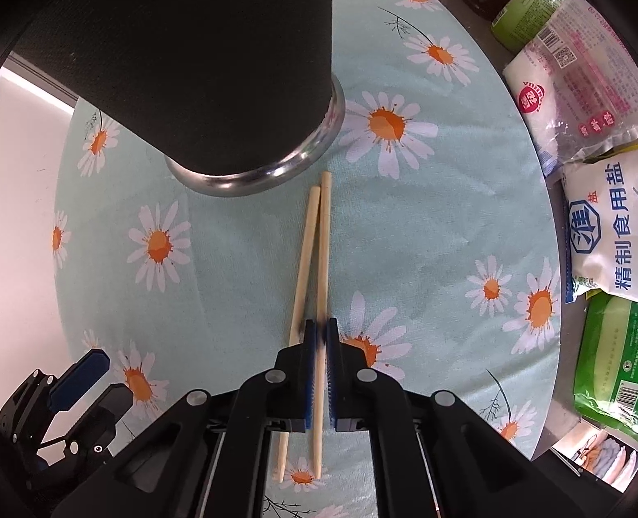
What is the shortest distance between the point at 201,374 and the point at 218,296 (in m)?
0.053

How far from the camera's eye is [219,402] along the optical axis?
0.069 metres

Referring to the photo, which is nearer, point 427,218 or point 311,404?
point 311,404

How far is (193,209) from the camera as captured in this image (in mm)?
133

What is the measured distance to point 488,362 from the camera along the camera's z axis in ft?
0.412

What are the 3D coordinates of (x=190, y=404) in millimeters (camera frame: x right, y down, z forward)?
(-40, 45, 61)

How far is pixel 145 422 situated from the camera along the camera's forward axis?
131 mm

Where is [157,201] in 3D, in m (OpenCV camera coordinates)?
(-0.104, -0.038, 0.134)

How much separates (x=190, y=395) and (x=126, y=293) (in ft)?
0.378

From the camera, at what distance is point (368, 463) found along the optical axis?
4.96 inches

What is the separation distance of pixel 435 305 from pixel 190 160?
14.8 cm

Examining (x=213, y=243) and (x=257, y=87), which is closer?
(x=257, y=87)

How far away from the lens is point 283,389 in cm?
7.4

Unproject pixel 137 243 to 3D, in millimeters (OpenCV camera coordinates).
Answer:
(-120, -11, 134)

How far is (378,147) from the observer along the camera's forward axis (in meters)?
0.131

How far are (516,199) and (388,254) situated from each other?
0.104m

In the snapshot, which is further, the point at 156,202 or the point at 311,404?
the point at 156,202

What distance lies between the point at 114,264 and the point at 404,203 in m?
0.195

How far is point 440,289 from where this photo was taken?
128 millimetres

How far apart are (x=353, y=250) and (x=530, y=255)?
0.126 metres

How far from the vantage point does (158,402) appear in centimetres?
13.1
